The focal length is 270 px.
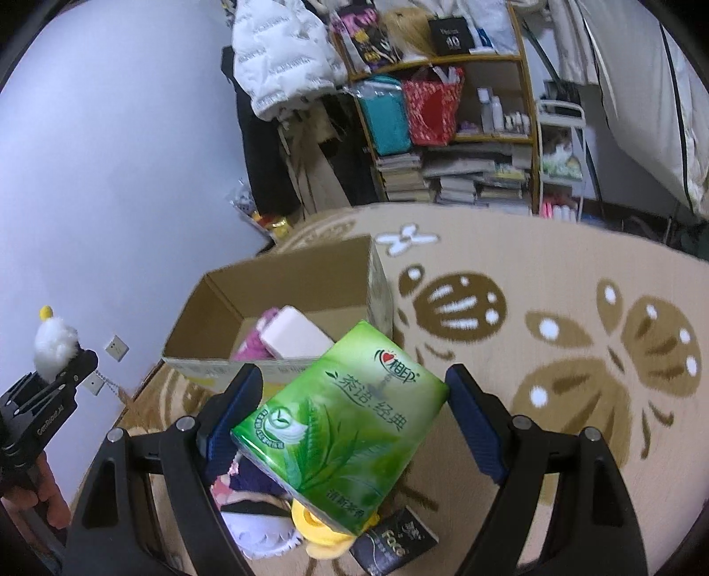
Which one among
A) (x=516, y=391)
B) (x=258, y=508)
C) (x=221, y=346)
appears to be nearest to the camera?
(x=258, y=508)

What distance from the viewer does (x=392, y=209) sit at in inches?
22.27

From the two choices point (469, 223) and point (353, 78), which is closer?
point (469, 223)

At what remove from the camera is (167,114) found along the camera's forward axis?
0.784 meters

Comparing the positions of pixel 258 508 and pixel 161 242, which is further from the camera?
pixel 161 242

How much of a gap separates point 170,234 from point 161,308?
329 millimetres

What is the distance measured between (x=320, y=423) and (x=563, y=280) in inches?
14.50

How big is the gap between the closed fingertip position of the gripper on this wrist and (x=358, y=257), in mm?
189

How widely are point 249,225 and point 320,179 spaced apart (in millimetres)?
452

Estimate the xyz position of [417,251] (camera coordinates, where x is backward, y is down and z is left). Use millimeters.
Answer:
(-419, -66, -100)

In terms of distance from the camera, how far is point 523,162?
33.48 inches

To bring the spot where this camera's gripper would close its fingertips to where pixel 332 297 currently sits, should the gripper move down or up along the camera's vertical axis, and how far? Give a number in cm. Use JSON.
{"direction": "up", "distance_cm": 3.2}

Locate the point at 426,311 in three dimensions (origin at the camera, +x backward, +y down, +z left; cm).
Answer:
(-33.2, 2.2, -9.0)

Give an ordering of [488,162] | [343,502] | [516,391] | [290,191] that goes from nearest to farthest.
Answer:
[343,502] < [516,391] < [488,162] < [290,191]

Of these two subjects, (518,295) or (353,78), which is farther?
(353,78)

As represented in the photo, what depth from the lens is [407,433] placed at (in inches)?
3.47

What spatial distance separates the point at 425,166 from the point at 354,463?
1167 mm

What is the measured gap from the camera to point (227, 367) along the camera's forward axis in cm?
22.4

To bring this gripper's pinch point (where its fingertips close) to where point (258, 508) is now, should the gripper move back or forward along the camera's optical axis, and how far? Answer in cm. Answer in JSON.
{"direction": "forward", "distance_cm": 4.7}

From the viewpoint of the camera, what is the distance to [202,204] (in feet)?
3.471

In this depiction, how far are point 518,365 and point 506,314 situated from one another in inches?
2.73

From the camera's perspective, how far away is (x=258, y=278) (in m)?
0.343

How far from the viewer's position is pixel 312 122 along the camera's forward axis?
0.980m

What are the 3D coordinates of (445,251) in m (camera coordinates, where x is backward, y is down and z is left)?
(-0.400, -0.065, -0.140)

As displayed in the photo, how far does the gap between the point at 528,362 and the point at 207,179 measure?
1.317 metres

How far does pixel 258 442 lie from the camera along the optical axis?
73 millimetres

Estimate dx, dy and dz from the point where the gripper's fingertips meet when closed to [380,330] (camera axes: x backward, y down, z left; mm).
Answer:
(-125, -2, -24)
